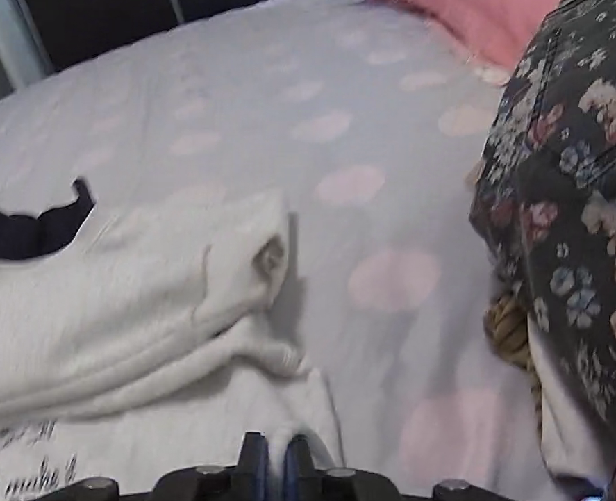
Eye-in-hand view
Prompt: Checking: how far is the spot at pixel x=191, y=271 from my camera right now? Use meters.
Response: Approximately 0.349 m

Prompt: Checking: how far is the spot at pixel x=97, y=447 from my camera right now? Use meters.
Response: Approximately 0.290 m

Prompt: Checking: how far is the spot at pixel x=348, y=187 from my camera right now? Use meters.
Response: Approximately 0.494 m

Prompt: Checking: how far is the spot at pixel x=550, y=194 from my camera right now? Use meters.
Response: Approximately 0.219 m

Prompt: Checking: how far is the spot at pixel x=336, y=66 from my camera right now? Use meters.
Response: Approximately 0.793 m

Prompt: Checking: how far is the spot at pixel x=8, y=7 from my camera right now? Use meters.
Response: Approximately 1.896 m

